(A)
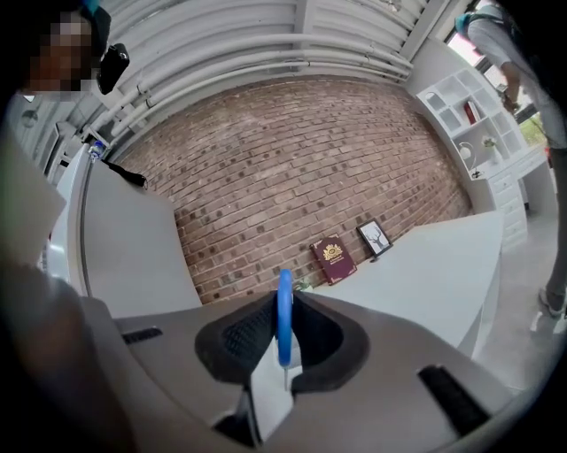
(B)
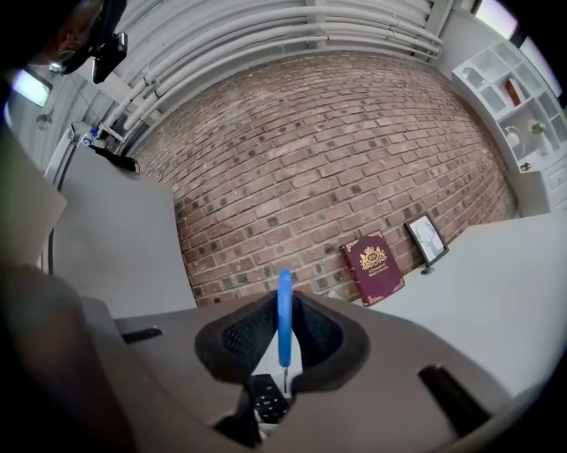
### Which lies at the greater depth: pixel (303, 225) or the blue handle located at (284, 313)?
Pixel (303, 225)

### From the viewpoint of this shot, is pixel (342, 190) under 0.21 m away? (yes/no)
No

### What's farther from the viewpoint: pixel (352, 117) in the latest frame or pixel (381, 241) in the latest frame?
Pixel (352, 117) in the latest frame

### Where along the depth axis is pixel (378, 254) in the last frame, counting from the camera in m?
0.405 m

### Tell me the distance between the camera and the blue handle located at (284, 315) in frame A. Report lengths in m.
0.091 m

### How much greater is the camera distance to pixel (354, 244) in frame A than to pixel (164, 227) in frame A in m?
0.201 m

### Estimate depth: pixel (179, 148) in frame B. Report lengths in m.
0.707 m

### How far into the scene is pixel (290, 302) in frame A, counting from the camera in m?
0.096 m

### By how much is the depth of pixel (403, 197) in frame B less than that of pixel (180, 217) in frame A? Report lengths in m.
0.237 m

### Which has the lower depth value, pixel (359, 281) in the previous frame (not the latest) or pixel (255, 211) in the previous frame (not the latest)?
Pixel (359, 281) in the previous frame (not the latest)

